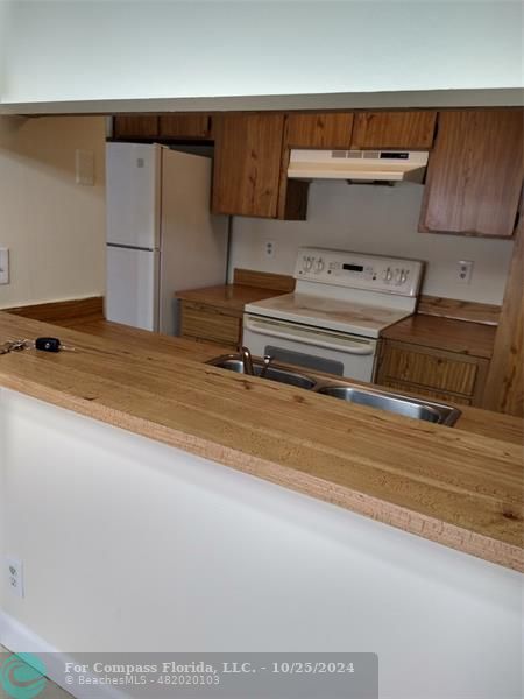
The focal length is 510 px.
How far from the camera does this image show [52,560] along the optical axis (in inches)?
54.9

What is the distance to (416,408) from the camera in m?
1.50

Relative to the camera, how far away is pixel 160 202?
2.96 m

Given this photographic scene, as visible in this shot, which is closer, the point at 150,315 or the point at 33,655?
the point at 33,655

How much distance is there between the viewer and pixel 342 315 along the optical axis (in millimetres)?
2773

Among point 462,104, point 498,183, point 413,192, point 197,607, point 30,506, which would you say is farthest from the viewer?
point 413,192

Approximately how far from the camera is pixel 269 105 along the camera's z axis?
102 centimetres

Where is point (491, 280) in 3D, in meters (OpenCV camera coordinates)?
(1.31, -0.40, 2.89)

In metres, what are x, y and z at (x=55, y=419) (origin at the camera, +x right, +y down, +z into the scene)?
(-0.52, 0.18, 1.26)

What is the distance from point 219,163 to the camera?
10.6 ft

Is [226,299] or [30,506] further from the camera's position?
[226,299]

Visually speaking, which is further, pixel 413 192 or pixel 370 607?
pixel 413 192

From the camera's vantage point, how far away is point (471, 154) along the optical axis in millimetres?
2490

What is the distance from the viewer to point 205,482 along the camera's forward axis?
1.07 meters

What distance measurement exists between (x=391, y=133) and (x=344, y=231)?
2.49 feet

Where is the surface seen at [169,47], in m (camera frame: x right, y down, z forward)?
(-0.20, -0.66, 1.10)

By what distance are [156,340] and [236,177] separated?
1.77m

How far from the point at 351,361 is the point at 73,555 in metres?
1.63

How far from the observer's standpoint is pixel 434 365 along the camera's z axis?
2471 mm

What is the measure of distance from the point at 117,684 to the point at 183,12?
5.42 ft

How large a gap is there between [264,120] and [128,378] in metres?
2.34

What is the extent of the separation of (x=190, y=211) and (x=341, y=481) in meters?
2.74

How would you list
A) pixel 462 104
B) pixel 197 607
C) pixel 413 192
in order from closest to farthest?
pixel 462 104 < pixel 197 607 < pixel 413 192
